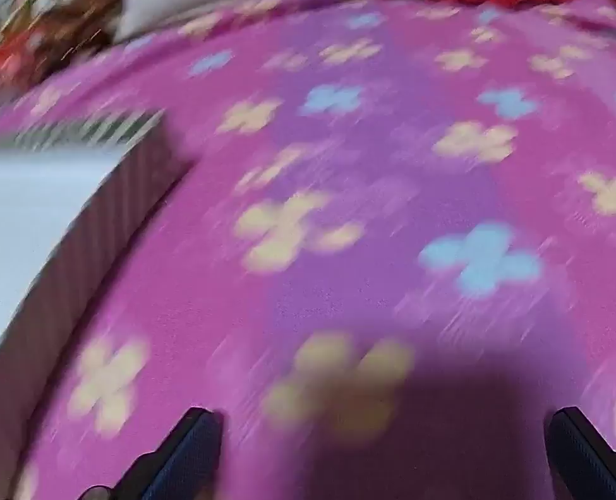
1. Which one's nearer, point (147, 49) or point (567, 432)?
Point (567, 432)
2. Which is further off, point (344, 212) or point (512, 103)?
Point (512, 103)
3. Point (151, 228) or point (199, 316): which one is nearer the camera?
Point (199, 316)
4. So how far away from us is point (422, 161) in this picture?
7.2 inches
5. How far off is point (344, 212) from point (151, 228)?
3.7 inches
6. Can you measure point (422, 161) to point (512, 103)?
3.7 inches
